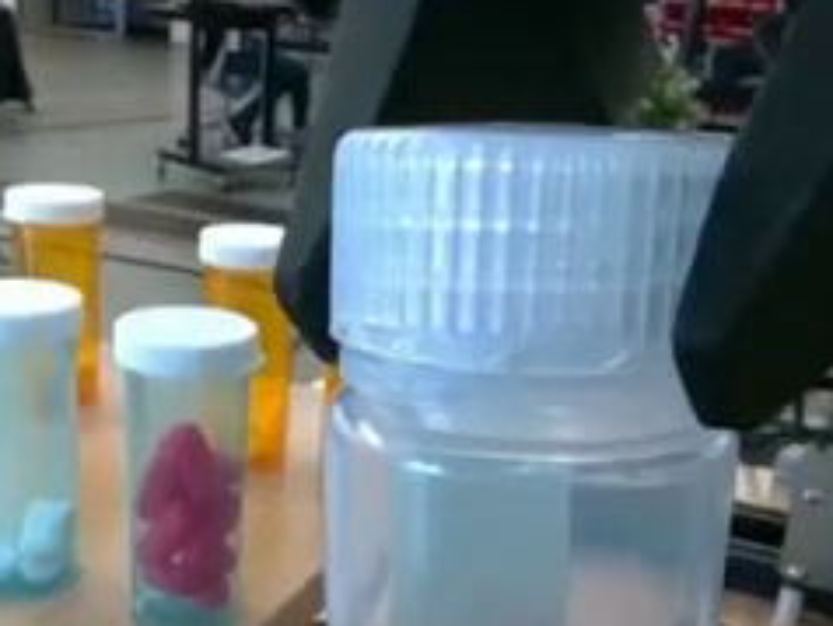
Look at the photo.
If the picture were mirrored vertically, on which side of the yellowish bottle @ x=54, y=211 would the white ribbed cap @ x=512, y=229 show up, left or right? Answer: right
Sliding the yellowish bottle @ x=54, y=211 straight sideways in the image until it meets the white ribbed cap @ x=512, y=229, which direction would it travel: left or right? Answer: right
